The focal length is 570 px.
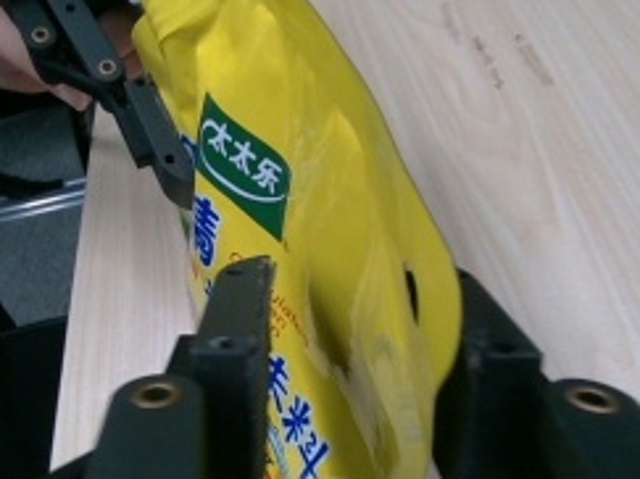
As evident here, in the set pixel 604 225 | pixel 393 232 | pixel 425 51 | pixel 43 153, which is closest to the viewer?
pixel 393 232

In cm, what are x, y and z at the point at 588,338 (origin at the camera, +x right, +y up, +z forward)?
(11.4, -4.2, 25.0)

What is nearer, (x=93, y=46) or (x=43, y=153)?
(x=93, y=46)

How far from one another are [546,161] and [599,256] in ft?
0.20

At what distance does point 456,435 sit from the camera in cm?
8.0

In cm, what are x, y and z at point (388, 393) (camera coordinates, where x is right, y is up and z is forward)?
(0.9, -2.1, 7.9)

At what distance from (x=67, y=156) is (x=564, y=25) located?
1246 millimetres

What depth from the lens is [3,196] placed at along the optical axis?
1261mm

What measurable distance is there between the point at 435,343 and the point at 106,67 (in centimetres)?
14.6

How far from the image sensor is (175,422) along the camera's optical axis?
6.2 cm

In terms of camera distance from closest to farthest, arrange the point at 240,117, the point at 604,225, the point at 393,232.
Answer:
the point at 393,232, the point at 240,117, the point at 604,225

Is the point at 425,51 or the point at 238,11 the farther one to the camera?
the point at 425,51

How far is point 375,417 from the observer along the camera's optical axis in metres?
0.08

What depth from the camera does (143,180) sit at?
35.2cm

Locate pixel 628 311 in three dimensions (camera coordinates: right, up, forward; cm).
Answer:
(13.3, -3.2, 25.4)

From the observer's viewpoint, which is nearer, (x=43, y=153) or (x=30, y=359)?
(x=30, y=359)

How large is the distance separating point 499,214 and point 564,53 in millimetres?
128

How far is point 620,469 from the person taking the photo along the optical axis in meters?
0.06

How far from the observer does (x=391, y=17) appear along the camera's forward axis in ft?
1.33

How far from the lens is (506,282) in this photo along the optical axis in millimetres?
272

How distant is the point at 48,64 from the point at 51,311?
103.6cm

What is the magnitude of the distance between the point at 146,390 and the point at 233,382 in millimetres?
11

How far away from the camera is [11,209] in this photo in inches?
49.78
